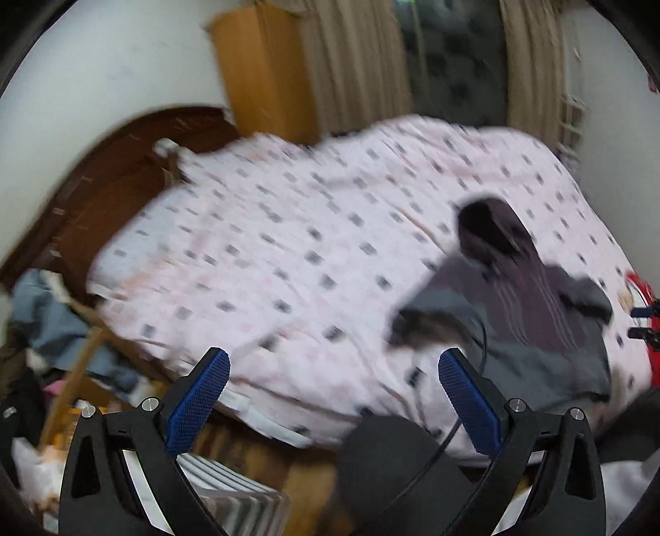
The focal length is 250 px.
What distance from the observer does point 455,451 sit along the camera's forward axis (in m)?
0.305

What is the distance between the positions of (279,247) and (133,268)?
1.569 ft

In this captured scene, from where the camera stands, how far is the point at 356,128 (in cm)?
194.0

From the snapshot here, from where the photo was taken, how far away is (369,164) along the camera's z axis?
2.964ft

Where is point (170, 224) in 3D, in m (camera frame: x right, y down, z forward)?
(-0.557, -0.189, 0.737)

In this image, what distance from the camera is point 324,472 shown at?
0.631 metres

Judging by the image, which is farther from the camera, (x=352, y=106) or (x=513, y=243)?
(x=352, y=106)

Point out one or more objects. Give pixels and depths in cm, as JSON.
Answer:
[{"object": "jacket", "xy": [528, 313], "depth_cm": 36.9}]

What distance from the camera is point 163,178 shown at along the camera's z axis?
1020 mm

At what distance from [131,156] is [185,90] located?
62.8 cm

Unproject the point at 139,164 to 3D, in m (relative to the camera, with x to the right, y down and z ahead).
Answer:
(-0.955, -0.569, 0.897)

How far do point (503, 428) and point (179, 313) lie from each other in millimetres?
575

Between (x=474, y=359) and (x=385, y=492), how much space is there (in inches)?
9.47

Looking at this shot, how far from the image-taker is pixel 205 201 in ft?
2.836

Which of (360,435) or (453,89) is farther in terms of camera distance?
(453,89)

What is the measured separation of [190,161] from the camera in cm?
112.5

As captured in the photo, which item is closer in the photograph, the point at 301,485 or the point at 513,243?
the point at 513,243

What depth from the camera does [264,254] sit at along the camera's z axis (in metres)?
0.648
